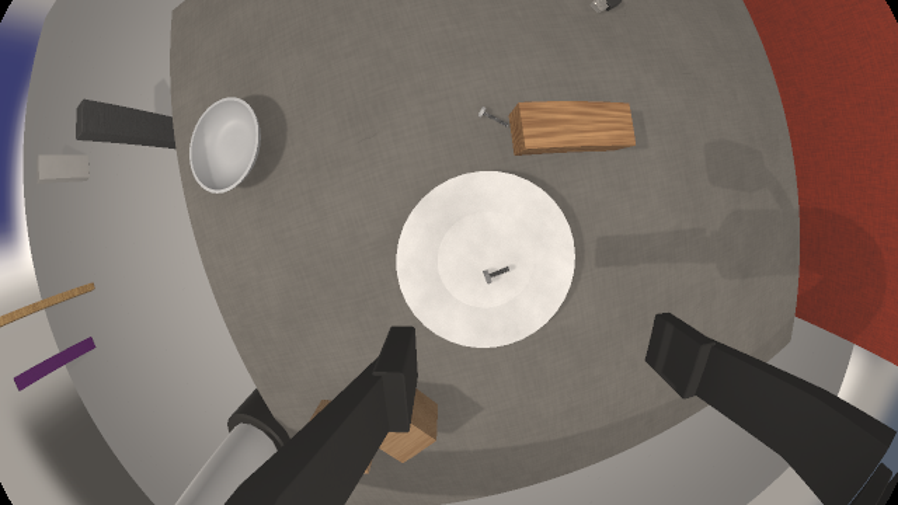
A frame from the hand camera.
* **fingertips nearer the bolt seen at column 493, row 274 or the block seen at column 418, row 431:** bolt
* **pre-approach fingertip alignment for the bolt seen at column 491, row 117 (inches; count right and up as positive):** [-0.1, 4.8]
* **tool-frame planar end effector move to the bowl seen at column 225, row 145 (inches; use signs: + is right and up):** [-10.3, 4.6]
* **lateral and vertical TCP move to the plate seen at column 476, row 243 (inches; use signs: + is right and up):** [-0.6, 0.6]
